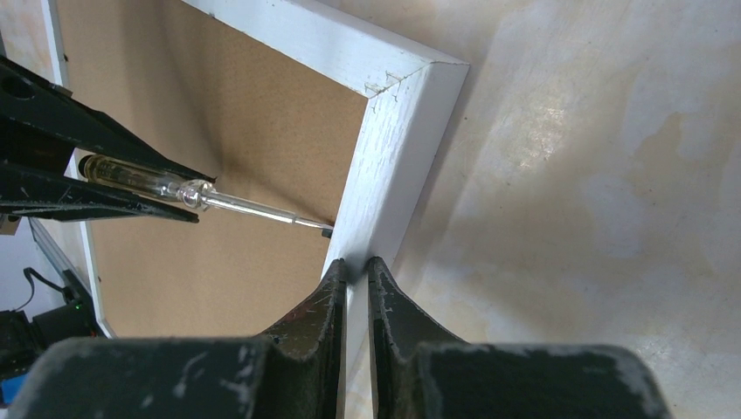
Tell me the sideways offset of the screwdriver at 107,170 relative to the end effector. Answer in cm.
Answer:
11.7 centimeters left
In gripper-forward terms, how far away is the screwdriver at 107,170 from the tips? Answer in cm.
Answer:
4.5 centimeters
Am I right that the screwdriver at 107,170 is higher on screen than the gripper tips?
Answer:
yes
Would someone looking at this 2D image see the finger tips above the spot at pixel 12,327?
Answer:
yes
